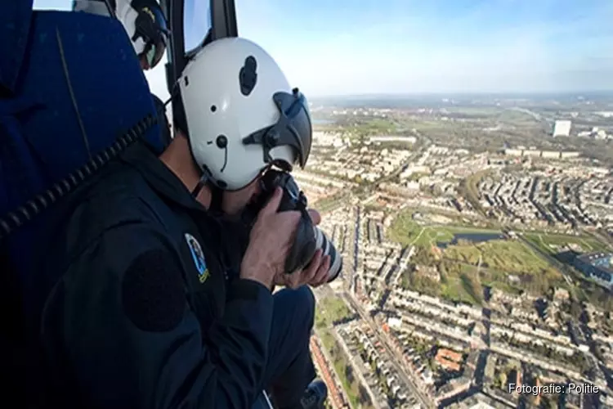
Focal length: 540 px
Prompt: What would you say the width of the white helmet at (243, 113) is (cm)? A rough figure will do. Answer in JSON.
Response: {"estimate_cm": 25}

